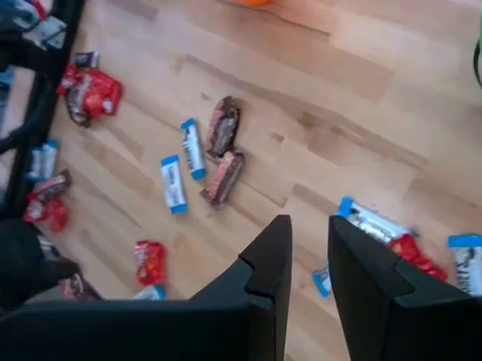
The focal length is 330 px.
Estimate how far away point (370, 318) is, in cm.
7.3
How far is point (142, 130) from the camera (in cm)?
57.5
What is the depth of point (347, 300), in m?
0.09
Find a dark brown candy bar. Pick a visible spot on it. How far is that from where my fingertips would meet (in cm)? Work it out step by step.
Where the fingertips would meet: pixel (317, 233), depth ≈ 10.9 cm
Dark brown candy bar: pixel (214, 194), depth ≈ 48.5 cm
Forward = object depth − fingertip depth = 48.5 − 10.9 = 37.6 cm
Right of the fingertips ≈ -11.6 cm
Down from the fingertips ≈ 0.5 cm
Distance = √(forward² + right² + down²) = √(37.6² + (-11.6)² + 0.5²) = 39.4 cm
